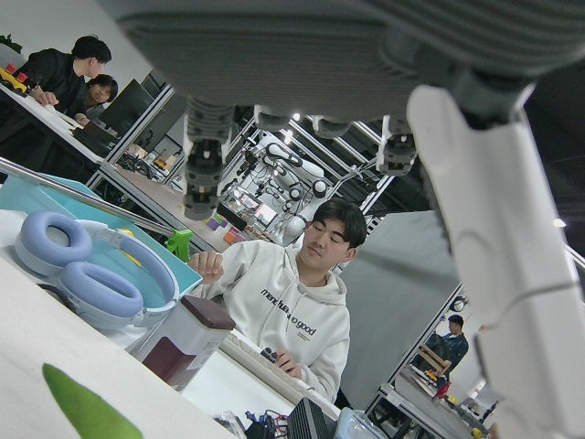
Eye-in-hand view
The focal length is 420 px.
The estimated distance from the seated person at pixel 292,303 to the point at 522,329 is 129.9cm.
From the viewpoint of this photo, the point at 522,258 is 6.8cm away.
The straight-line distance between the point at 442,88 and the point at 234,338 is 93.1cm.
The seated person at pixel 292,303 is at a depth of 134.2cm.
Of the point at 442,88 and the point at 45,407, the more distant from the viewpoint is the point at 45,407.
